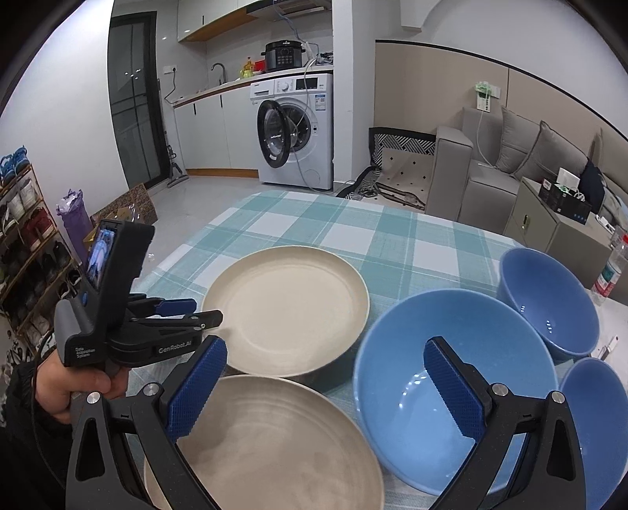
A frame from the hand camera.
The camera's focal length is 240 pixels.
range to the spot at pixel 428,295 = 18.7 centimetres
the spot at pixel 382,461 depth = 9.5 centimetres
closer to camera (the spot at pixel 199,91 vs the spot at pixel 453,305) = the spot at pixel 453,305
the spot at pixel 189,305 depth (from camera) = 25.7 centimetres
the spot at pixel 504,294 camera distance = 18.9 centimetres
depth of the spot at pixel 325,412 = 17.0 centimetres
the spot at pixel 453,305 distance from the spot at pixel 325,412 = 14.1 centimetres
